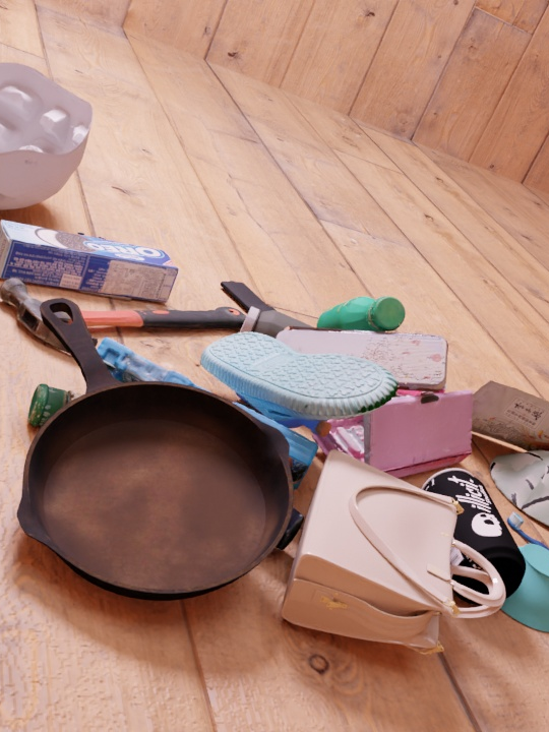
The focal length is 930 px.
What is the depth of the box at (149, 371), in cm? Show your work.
Edges: (100, 340), (309, 467)
Actual size ≈ 26.4 cm
Size in the image = sqrt((309 - 100)^2 + (467 - 340)^2) = 245 px
Depth = focal length * actual size / size in the image = 930 * 26.4 / 245 = 100.2 cm
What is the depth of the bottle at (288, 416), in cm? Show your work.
Edges: (239, 400), (329, 432)
Actual size ≈ 11.2 cm
Size in the image = sqrt((329 - 239)^2 + (432 - 400)^2) = 96 px
Depth = focal length * actual size / size in the image = 930 * 11.2 / 96 = 108.5 cm
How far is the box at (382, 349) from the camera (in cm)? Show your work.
Edges: (276, 338), (448, 355)
Actual size ≈ 21.8 cm
Size in the image = sqrt((448 - 276)^2 + (355 - 338)^2) = 173 px
Depth = focal length * actual size / size in the image = 930 * 21.8 / 173 = 117.2 cm
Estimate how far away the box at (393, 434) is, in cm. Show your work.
Edges: (314, 440), (473, 404)
Actual size ≈ 19.9 cm
Size in the image = sqrt((473 - 314)^2 + (440 - 404)^2) = 163 px
Depth = focal length * actual size / size in the image = 930 * 19.9 / 163 = 113.5 cm
